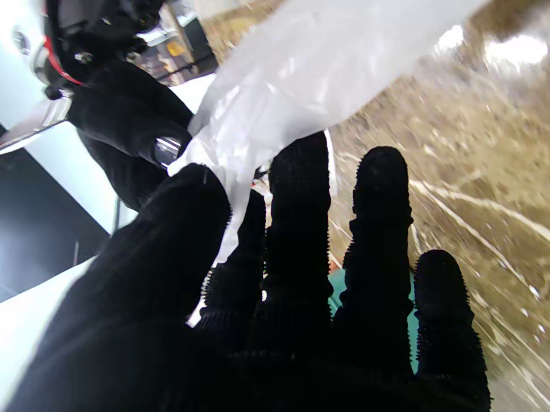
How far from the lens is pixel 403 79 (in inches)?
7.94

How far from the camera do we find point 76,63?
20.6 centimetres

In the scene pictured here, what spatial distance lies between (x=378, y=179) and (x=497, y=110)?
0.279 feet

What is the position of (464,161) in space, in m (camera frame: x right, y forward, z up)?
(0.114, 0.187, 0.027)

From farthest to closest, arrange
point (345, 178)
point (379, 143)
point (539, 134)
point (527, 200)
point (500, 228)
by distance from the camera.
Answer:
1. point (345, 178)
2. point (379, 143)
3. point (500, 228)
4. point (527, 200)
5. point (539, 134)

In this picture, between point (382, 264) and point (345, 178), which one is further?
point (345, 178)

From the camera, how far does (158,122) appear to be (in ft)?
0.508

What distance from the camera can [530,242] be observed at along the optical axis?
171mm

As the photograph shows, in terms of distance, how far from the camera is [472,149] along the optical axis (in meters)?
0.177

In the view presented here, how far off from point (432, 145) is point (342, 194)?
0.220 meters

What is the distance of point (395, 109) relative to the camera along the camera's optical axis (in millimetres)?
224

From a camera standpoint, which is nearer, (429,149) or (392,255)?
(392,255)

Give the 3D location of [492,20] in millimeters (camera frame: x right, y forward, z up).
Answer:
(92, 132, 79)

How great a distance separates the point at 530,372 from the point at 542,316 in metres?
0.074

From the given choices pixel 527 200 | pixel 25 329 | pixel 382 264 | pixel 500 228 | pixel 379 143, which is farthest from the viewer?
pixel 25 329

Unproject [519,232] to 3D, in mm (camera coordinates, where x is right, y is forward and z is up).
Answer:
(139, 175, -15)

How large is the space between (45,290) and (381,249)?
140.5cm

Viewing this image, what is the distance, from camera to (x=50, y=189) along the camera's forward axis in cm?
342.2

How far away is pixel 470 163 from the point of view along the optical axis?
7.21 inches

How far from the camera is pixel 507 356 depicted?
0.248 meters

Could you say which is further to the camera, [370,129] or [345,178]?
[345,178]

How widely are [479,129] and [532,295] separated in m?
0.111
